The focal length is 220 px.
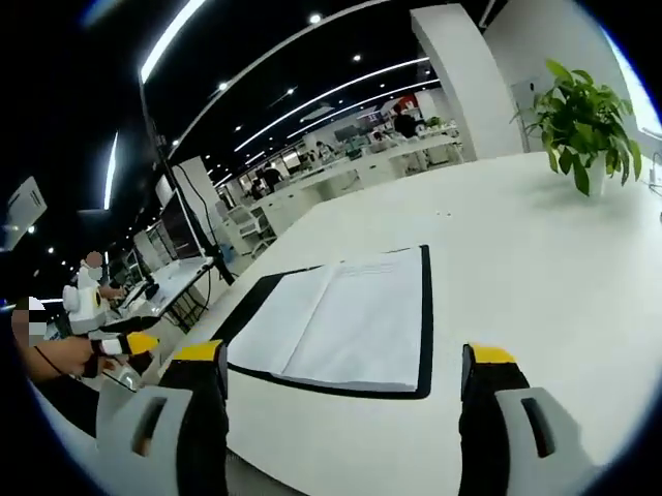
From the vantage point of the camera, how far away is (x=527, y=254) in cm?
27.5

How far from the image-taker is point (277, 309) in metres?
0.450

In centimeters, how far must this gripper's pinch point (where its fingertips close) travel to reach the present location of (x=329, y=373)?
15.9

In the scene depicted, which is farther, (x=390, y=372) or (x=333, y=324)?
(x=333, y=324)

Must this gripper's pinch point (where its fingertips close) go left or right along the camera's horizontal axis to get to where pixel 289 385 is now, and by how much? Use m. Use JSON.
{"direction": "left", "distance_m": 0.076}

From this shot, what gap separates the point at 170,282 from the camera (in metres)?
0.620

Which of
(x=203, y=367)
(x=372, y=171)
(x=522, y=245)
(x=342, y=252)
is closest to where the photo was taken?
(x=203, y=367)

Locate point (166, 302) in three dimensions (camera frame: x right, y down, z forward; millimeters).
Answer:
(-495, 142, 467)

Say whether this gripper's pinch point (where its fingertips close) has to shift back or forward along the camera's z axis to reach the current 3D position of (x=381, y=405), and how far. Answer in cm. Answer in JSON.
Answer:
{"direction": "forward", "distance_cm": 7.2}

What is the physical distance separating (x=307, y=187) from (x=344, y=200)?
1.915 metres

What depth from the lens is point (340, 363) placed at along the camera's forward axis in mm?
261

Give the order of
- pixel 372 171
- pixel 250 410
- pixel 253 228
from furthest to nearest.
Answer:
pixel 253 228
pixel 372 171
pixel 250 410

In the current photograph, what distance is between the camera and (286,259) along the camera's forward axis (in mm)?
699

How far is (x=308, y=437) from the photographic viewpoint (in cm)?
18.4

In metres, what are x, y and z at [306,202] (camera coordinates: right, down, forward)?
(-0.431, -0.665, 2.793)

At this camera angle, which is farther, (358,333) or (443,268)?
(443,268)

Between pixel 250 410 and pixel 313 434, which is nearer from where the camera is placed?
pixel 313 434

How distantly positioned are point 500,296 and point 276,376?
0.351 meters

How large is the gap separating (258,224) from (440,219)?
2942 millimetres

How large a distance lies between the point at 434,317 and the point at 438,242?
209 millimetres

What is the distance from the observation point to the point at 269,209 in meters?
2.844

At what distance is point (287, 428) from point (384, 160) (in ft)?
8.078

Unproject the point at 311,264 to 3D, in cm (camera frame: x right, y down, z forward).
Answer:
(-7.5, 3.1, 58.7)

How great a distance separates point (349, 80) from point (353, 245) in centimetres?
510.6

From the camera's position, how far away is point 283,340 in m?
0.348

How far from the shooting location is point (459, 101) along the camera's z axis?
1.812 m

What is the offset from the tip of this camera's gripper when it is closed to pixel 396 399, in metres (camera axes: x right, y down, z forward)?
(0.059, 0.101, 0.072)
